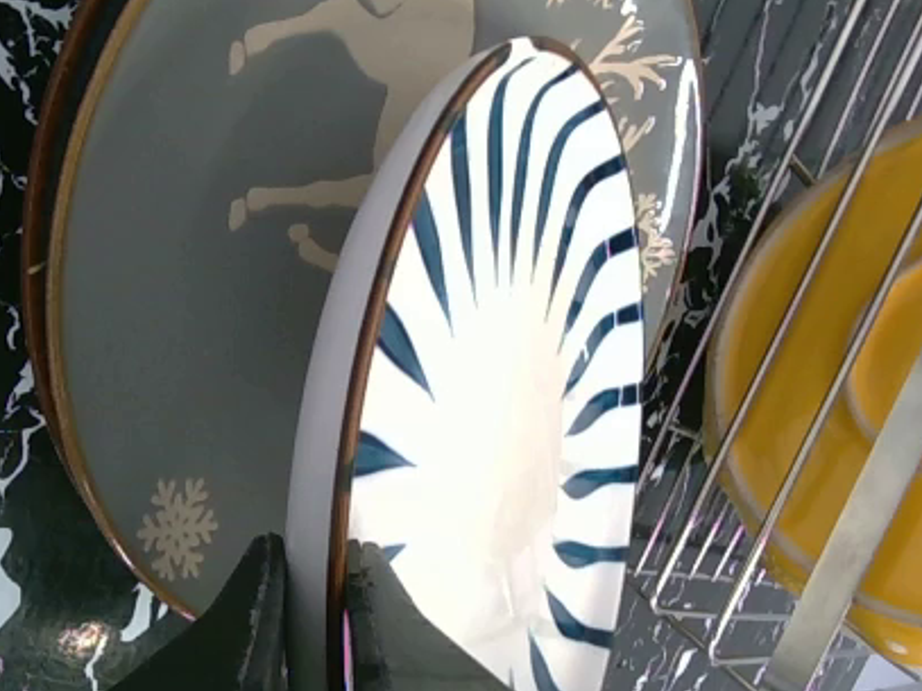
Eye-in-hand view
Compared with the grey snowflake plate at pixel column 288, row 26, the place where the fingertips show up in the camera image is lower.
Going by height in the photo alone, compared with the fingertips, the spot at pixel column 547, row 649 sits lower.
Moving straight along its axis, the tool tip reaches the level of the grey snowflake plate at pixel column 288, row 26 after 3.9 inches.
